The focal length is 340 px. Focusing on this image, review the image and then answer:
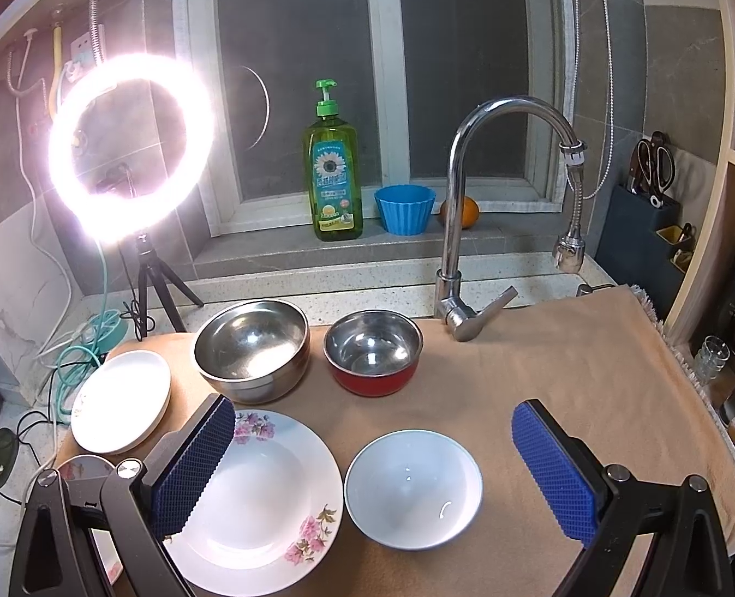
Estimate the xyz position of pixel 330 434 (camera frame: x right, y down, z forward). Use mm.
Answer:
(-40, 147, 346)

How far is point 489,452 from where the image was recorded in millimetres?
318

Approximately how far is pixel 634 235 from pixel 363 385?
539 mm

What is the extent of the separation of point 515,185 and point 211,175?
0.650 m

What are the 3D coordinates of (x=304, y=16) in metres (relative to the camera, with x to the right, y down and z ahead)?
(-0.115, -0.521, 0.453)

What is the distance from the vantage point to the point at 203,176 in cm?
58.5

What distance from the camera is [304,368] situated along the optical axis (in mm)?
367

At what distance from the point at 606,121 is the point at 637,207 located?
6.72 inches

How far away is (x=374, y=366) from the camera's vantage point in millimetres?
409

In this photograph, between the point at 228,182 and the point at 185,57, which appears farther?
the point at 228,182

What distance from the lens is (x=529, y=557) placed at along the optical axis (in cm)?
21.9

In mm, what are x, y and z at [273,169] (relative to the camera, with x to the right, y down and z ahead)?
(-185, -253, 614)

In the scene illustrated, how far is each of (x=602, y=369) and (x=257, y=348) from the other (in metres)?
0.467

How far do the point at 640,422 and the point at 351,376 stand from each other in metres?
0.379

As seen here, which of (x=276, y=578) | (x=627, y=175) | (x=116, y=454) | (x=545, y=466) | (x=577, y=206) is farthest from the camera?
(x=627, y=175)

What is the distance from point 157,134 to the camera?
0.422 meters

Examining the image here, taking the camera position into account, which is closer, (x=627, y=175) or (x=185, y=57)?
(x=185, y=57)

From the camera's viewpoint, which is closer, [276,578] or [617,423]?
[276,578]

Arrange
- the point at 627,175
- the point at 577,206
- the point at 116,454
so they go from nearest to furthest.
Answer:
the point at 116,454 → the point at 577,206 → the point at 627,175

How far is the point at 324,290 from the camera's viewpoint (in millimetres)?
611

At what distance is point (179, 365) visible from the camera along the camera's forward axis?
1.421 feet

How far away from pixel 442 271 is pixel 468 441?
228 mm

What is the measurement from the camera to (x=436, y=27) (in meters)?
0.467
